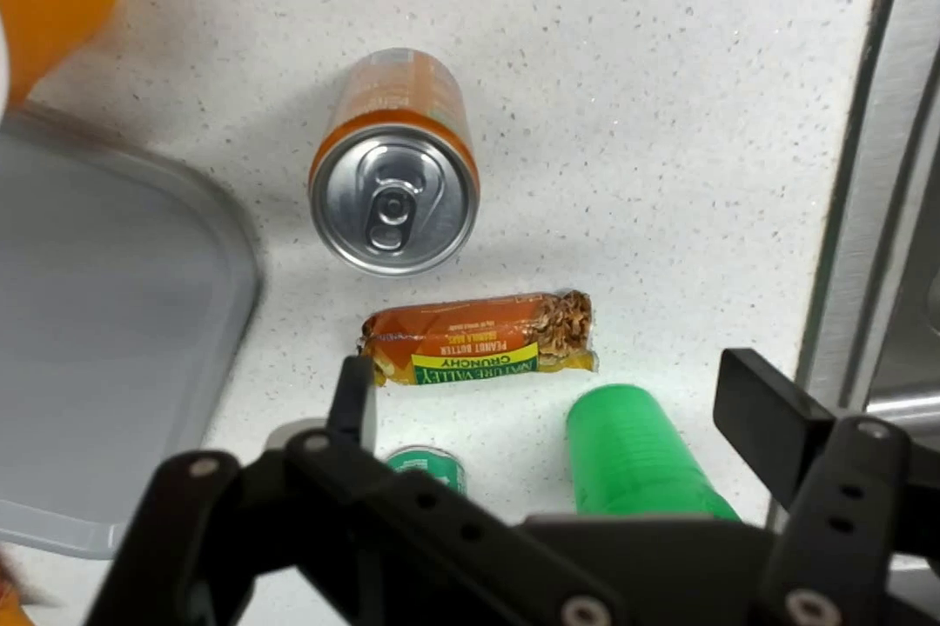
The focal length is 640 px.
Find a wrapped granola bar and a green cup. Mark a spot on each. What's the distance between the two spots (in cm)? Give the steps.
Wrapped granola bar: at (464, 341), depth ~ 32.9 cm
Green cup: at (635, 452), depth ~ 32.7 cm
Offset across the image ~ 10.5 cm
Depth offset = 32.9 - 32.7 = 0.2 cm
Distance = sqrt(offset across the image**2 + depth offset**2) = sqrt(10.5**2 + 0.2**2) = 10.5 cm
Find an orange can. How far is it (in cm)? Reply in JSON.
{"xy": [392, 190], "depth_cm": 20.1}
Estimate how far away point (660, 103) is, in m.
0.290
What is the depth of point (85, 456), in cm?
40.4
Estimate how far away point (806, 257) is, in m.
0.335
